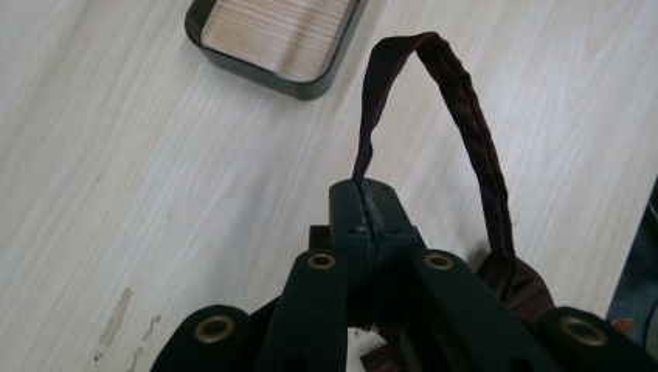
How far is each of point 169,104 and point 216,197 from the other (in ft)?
0.244

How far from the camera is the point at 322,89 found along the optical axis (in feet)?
0.724

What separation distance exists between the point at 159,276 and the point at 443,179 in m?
0.200

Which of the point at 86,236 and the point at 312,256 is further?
the point at 86,236

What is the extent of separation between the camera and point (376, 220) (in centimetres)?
9.0

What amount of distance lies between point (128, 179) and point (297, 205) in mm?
118

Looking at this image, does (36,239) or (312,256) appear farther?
(36,239)

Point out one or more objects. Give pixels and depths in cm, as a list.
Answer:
- bow (516,282): 20.6 cm

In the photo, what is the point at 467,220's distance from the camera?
22.3 centimetres

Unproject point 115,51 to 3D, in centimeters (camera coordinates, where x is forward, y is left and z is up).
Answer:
(24.0, 15.4, 9.7)

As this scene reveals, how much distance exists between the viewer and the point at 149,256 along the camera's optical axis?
224 mm

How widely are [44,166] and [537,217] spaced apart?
0.339 metres

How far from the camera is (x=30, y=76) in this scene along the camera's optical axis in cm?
24.0

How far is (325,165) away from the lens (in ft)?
0.749

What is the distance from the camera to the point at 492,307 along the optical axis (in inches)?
2.35

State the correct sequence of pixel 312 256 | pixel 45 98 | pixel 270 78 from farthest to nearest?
pixel 45 98, pixel 270 78, pixel 312 256

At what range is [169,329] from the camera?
21.9 centimetres

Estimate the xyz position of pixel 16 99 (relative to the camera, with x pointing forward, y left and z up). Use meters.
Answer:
(0.238, 0.223, 0.062)
